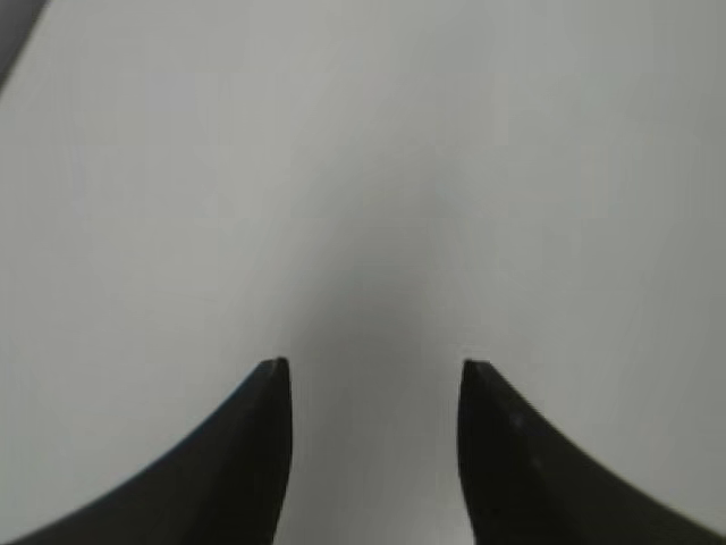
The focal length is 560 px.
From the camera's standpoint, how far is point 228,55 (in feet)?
1.029

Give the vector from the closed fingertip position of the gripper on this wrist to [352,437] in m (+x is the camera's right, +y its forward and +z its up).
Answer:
(-0.008, 0.134, -0.048)

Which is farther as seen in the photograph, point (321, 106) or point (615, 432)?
point (321, 106)

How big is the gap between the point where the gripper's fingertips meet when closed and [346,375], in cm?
14.3

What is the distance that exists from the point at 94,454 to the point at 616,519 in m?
0.258

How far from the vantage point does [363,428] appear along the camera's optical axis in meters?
0.254

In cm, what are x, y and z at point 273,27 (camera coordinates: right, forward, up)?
(-5.0, 31.6, 12.7)

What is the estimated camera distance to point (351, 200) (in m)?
0.283

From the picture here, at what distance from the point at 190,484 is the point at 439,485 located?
19.4 centimetres

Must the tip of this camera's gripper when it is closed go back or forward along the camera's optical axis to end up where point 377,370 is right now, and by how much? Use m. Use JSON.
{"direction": "forward", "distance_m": 0.140}

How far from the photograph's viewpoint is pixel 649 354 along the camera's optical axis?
250mm

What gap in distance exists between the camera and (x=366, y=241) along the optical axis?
0.277 metres

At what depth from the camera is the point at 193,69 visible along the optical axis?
0.313m

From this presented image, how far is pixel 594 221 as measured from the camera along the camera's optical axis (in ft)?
0.879

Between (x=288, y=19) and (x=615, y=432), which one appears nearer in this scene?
(x=615, y=432)

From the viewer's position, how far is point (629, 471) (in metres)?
0.240

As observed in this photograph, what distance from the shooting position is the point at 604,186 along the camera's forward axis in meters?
0.272

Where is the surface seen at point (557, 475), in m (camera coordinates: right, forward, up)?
(0.026, 0.076, -0.030)

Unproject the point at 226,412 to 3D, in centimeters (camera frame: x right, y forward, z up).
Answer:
(-2.3, 9.3, -2.6)

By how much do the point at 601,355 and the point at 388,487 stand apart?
112mm

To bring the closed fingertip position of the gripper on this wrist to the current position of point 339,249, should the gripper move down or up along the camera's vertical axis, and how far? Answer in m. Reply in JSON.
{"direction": "up", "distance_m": 0.038}

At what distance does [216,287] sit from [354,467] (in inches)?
4.26

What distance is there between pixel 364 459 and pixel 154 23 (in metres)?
0.266

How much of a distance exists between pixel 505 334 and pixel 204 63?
8.58 inches
